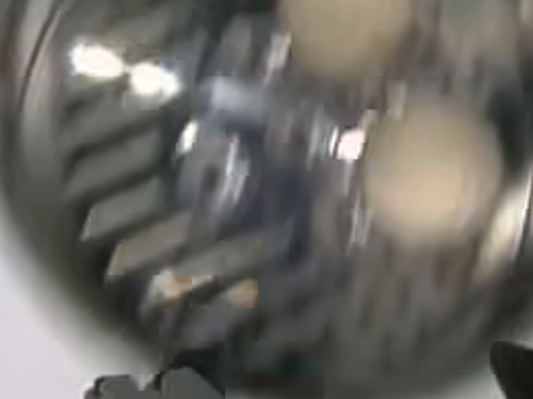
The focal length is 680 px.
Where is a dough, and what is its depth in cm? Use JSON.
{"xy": [432, 162], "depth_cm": 35.1}
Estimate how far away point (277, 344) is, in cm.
34.7
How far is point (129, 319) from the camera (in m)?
0.335
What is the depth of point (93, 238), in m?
0.340
